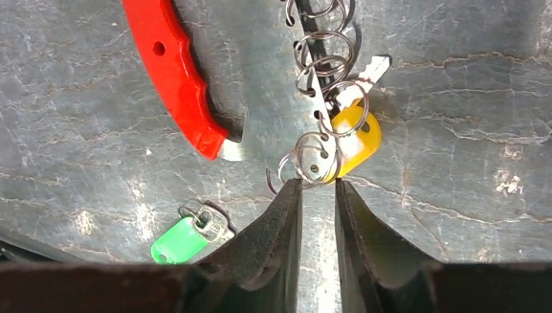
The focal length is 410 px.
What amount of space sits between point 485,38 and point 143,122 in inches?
7.19

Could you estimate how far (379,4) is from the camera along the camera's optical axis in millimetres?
149

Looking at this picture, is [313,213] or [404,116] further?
[313,213]

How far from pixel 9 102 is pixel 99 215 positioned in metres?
0.10

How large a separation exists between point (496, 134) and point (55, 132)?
265 millimetres

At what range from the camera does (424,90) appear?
15.6 centimetres

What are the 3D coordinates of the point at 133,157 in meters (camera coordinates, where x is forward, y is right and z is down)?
(0.260, -0.085, 0.000)

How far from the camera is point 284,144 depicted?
0.20 meters

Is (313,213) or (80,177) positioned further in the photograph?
(80,177)

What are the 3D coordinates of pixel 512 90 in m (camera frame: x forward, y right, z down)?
(0.141, 0.086, -0.024)

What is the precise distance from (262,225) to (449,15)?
0.329 feet

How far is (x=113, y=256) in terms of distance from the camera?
1.078 ft

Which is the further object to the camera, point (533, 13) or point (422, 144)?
point (422, 144)

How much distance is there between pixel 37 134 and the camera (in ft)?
0.97

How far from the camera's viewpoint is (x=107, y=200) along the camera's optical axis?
0.29m

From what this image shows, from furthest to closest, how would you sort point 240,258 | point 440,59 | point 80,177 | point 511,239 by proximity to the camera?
point 80,177
point 511,239
point 440,59
point 240,258

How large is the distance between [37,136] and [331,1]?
0.23m

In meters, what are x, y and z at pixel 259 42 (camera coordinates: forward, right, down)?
(0.178, -0.007, -0.049)

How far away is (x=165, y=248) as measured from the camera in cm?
27.0

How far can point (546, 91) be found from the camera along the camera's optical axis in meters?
0.14

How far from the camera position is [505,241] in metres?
0.17

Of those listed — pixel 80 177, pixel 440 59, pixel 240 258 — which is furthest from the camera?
pixel 80 177

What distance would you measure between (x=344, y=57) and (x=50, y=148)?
0.23m
